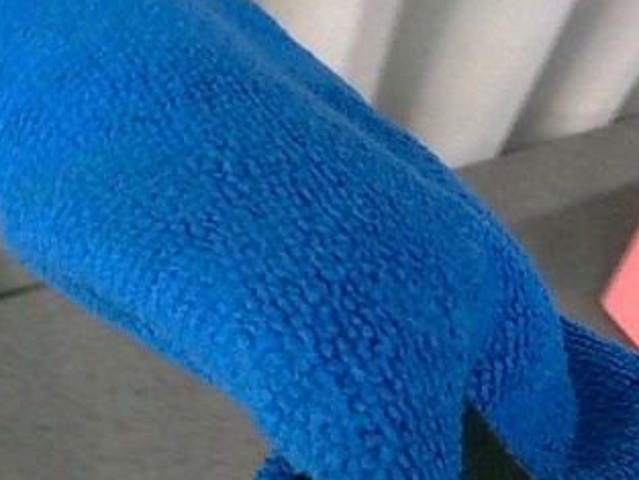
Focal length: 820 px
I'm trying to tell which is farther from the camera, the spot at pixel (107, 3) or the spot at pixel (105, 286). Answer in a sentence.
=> Of the spot at pixel (107, 3) and the spot at pixel (105, 286), the camera is farther from the spot at pixel (107, 3).
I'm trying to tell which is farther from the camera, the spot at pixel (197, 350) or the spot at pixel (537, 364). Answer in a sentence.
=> Of the spot at pixel (197, 350) and the spot at pixel (537, 364), the camera is farther from the spot at pixel (537, 364).
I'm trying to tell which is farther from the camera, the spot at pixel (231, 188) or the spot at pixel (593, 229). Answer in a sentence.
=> Of the spot at pixel (231, 188) and the spot at pixel (593, 229), the camera is farther from the spot at pixel (593, 229).
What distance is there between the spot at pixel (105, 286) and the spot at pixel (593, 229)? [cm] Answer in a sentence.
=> distance from the spot at pixel (105, 286) to the spot at pixel (593, 229) is roughly 67.0 centimetres
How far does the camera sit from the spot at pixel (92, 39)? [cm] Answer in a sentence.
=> Seen from the camera, the spot at pixel (92, 39) lies at a depth of 12.7 centimetres.
